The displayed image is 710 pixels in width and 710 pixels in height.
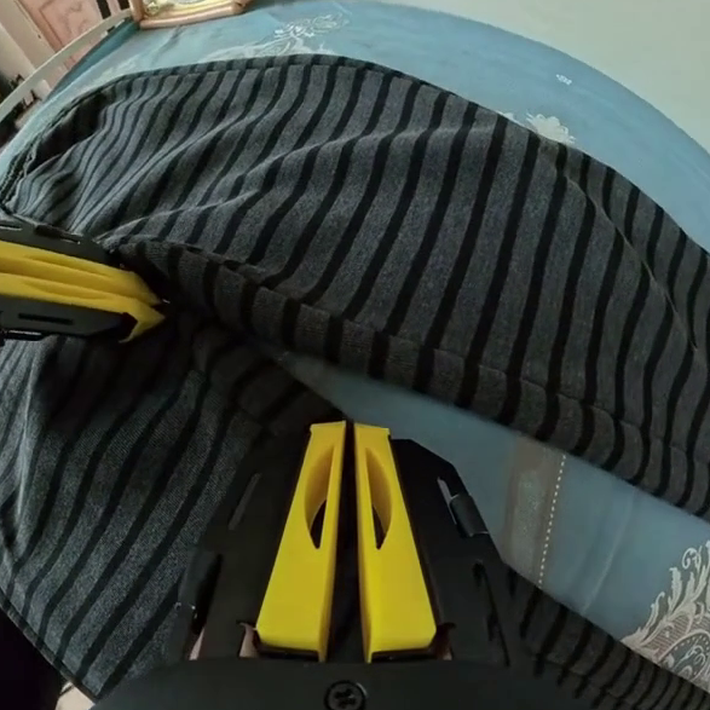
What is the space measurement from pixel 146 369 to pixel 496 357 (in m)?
0.252

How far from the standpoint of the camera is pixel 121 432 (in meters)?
0.212

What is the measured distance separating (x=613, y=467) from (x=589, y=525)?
45 mm

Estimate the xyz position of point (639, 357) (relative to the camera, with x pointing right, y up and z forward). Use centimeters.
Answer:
(22.7, 1.2, 21.9)

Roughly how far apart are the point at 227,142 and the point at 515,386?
347 mm

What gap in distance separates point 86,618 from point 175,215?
0.344m

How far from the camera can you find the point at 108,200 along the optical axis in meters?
0.296

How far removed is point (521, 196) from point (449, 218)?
66 millimetres

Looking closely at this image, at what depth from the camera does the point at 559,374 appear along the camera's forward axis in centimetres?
21.4

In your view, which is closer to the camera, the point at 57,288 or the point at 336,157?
the point at 57,288

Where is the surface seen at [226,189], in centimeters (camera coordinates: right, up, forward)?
(-11.4, 15.7, 28.9)

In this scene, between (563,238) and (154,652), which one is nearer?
(154,652)

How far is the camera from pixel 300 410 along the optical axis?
0.674 feet

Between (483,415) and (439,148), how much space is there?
0.222 metres

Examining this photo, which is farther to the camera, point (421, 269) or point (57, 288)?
point (421, 269)

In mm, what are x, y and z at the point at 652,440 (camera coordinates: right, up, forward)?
(221, -48, 189)

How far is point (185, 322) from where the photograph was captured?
24.4 centimetres

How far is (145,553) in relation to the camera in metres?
0.188

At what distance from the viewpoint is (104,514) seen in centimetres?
19.7

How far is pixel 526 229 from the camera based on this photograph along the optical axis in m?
0.252

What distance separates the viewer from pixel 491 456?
207 millimetres
